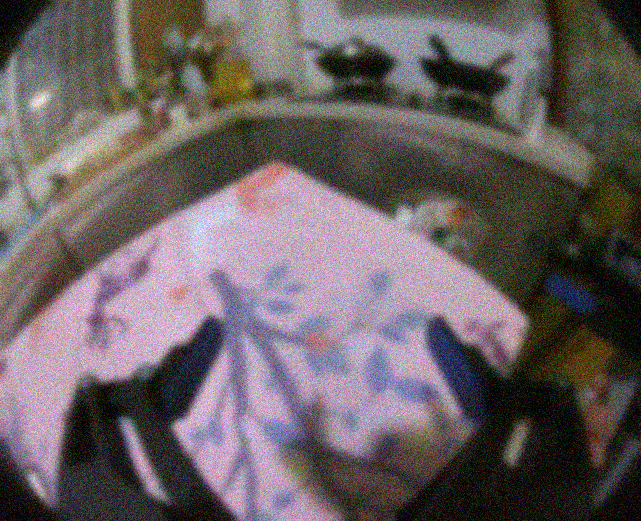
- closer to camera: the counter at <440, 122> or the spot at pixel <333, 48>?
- The counter at <440, 122>.
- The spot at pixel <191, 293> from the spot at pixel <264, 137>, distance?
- 27.8 in.
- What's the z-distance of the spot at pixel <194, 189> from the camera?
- 28.9 in.
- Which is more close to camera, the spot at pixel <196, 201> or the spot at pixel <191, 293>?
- The spot at pixel <191, 293>.
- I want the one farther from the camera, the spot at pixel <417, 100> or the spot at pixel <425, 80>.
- The spot at pixel <425, 80>.
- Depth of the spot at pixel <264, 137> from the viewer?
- 32.0 in.
